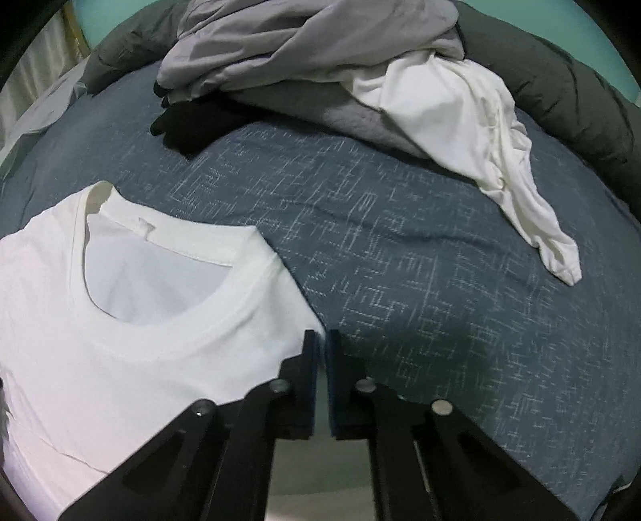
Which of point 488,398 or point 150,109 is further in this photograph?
point 150,109

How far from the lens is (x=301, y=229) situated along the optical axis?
14.7cm

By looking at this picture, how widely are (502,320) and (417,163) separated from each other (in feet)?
0.439

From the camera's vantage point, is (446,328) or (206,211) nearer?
(446,328)

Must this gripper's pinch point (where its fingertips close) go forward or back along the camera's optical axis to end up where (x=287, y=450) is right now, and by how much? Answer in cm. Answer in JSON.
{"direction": "back", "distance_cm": 3.5}

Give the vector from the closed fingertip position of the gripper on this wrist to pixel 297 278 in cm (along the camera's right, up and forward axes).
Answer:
(-1.4, 3.4, 0.5)

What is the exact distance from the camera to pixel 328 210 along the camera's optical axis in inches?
6.01

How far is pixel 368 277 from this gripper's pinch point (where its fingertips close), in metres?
0.044

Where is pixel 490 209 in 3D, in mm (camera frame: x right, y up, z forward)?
(135, 52, 158)

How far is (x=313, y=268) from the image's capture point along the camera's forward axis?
0.137 m

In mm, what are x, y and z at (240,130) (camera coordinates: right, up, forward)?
(-74, 132, 190)

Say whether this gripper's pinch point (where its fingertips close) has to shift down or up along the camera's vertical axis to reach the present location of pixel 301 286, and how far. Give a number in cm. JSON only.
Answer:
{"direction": "up", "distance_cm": 3.0}

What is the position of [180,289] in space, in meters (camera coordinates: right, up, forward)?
(-0.080, -0.009, 0.125)

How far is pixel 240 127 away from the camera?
0.630 ft

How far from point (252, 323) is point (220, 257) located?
43mm

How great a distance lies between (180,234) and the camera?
0.458ft

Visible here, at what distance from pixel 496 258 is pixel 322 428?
0.152 m

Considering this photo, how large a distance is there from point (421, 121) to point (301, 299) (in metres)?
0.154

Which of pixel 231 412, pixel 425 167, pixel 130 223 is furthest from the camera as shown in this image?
pixel 425 167

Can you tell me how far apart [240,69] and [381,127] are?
0.402 feet

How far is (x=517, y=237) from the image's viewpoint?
0.485ft

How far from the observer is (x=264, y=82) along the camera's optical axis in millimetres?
157

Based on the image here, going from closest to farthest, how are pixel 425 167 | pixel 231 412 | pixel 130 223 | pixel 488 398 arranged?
1. pixel 231 412
2. pixel 488 398
3. pixel 130 223
4. pixel 425 167

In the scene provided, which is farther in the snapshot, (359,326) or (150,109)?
(150,109)

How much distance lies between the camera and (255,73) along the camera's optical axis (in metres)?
0.141

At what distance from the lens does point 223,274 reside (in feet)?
0.415

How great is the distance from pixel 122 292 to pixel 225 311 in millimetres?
82
